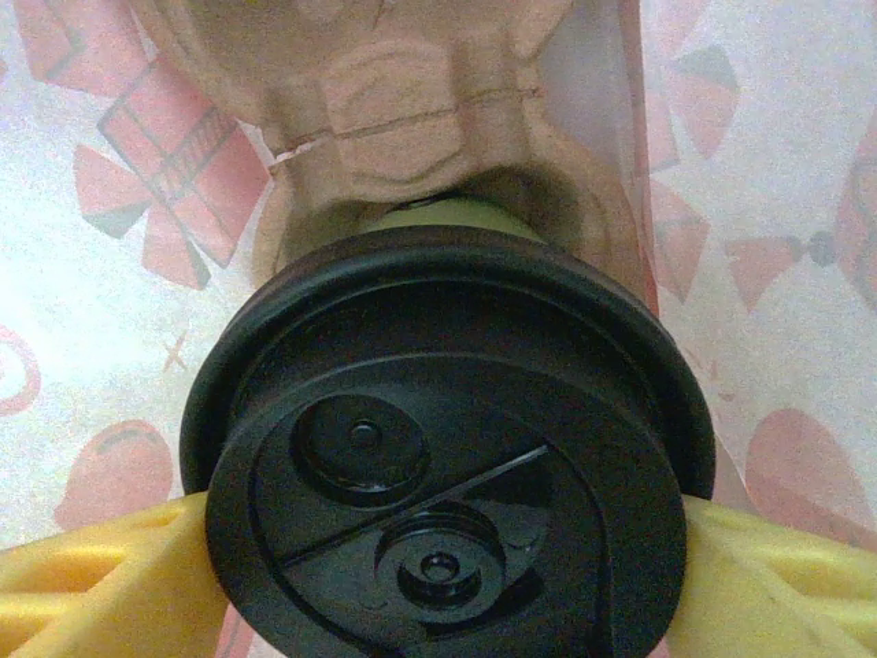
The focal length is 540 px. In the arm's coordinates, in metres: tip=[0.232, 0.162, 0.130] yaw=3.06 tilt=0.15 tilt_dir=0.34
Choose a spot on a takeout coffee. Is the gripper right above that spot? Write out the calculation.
Takeout coffee: pixel (446, 454)
Spot straight below the gripper: (443, 521)
Offset right in the image ≈ 0.001 m
Offset up in the image ≈ 0.025 m
Image right, in the arm's axes = (cos(yaw), sin(yaw)) = (cos(3.06), sin(3.06)) = (-0.997, 0.082)
Image up, in the arm's axes = (-sin(yaw), cos(yaw)) = (-0.082, -0.997)
Move = offset right × image right + offset up × image up = 0.001 × (-0.997, 0.082) + 0.025 × (-0.082, -0.997) = (-0.003, -0.025) m
New position = tip + move = (0.232, 0.162) + (-0.003, -0.025) = (0.229, 0.137) m
Length of the move = √((-0.003)² + (-0.025)²) = 0.025 m
Lined up (within 0.02 m)? 0.025 ≥ 0.02, so no
